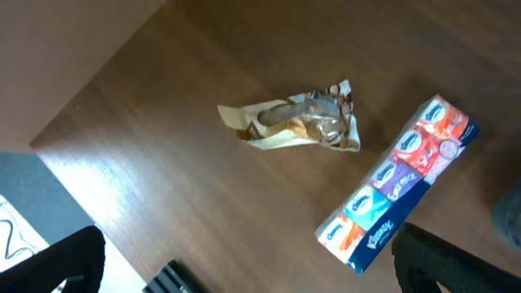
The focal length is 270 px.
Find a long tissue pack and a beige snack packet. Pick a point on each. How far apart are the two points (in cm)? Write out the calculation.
Long tissue pack: at (438, 133), depth: about 36.1 cm
Beige snack packet: at (310, 119), depth: about 39.4 cm
Difference in the image plane: about 17.2 cm
Depth difference = 39.4 - 36.1 = 3.3 cm
Straight-line distance = sqrt(difference in the image plane^2 + depth difference^2) = sqrt(17.2^2 + 3.3^2) = 17.5 cm
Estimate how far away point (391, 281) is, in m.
0.397
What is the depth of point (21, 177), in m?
1.438
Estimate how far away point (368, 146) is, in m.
0.428
